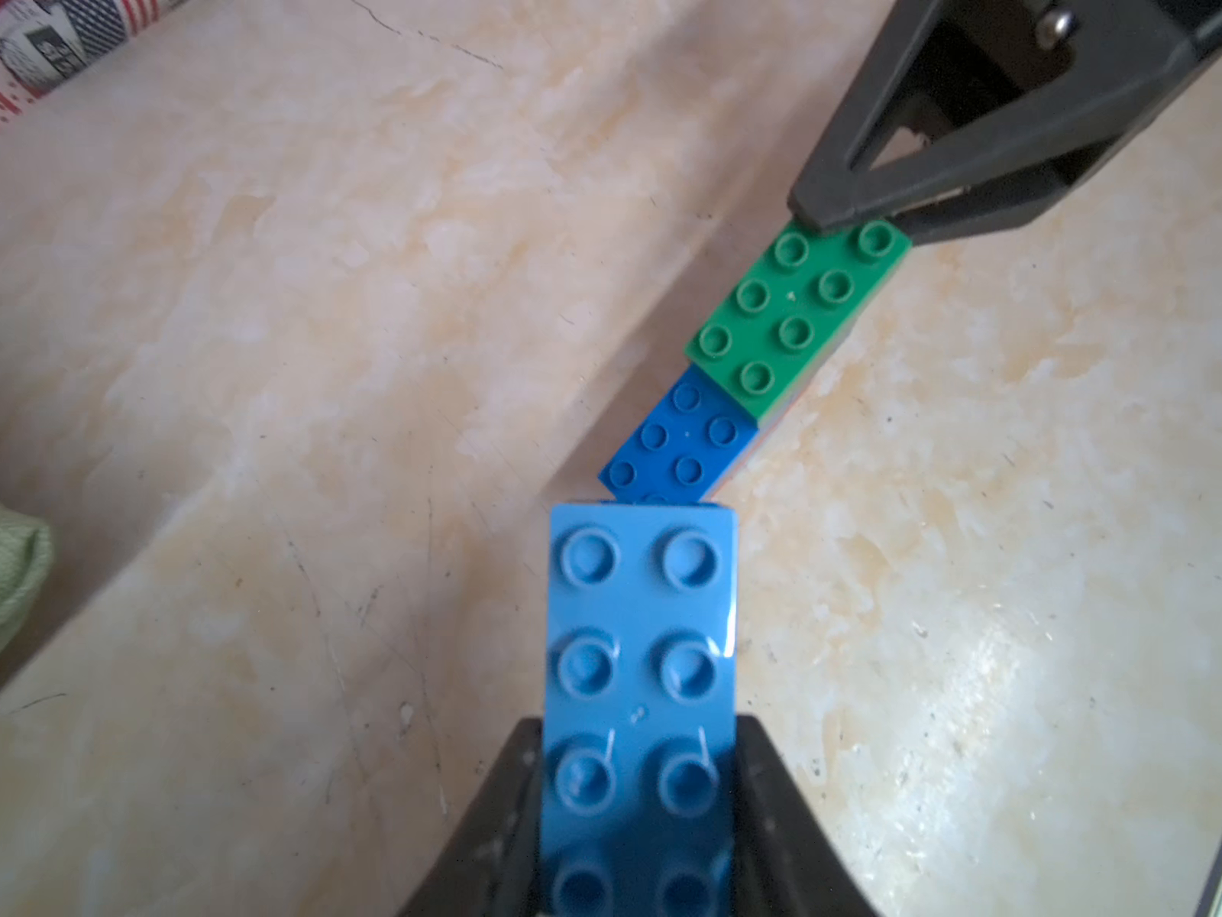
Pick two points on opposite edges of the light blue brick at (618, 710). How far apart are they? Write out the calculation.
Real size: about 2.8 cm
Edges: (544, 708), (733, 714)
Size in pixels = sqrt((733 - 544)^2 + (714 - 708)^2) = 189 px
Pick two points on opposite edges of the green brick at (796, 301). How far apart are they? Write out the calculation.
Real size: about 3.3 cm
Edges: (753, 265), (841, 339)
Size in pixels = sqrt((841 - 753)^2 + (339 - 265)^2) = 115 px
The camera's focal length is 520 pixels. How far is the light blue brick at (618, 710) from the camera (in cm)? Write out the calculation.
Depth = focal length * real size / size in pixels = 520 * 2.8 / 189 = 7.7 cm
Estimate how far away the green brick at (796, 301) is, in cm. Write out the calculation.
Depth = focal length * real size / size in pixels = 520 * 3.3 / 115 = 14.9 cm
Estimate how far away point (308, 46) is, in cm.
34.3
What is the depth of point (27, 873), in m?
0.191
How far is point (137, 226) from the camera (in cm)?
29.7
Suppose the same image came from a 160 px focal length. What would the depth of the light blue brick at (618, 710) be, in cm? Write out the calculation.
Depth = focal length * real size / size in pixels = 160 * 2.8 / 189 = 2.4 cm
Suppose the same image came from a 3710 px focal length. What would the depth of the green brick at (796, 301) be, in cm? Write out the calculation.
Depth = focal length * real size / size in pixels = 3710 * 3.3 / 115 = 106.5 cm
